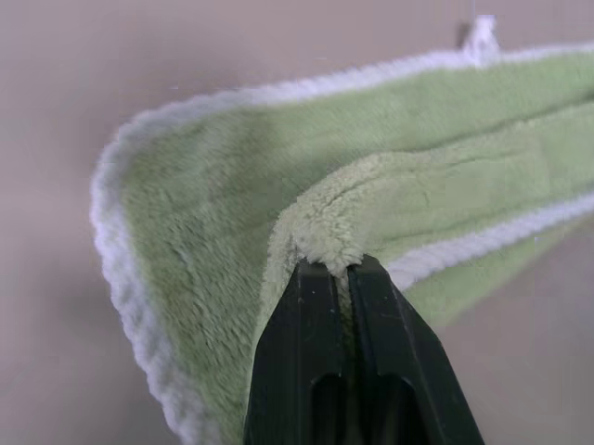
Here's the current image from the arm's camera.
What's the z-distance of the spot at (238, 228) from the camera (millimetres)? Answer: 117
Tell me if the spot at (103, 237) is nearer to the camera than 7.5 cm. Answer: No
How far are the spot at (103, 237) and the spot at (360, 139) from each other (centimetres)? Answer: 9.4
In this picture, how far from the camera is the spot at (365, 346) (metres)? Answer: 0.064
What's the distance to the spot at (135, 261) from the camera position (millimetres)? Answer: 103
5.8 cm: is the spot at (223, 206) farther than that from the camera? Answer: Yes
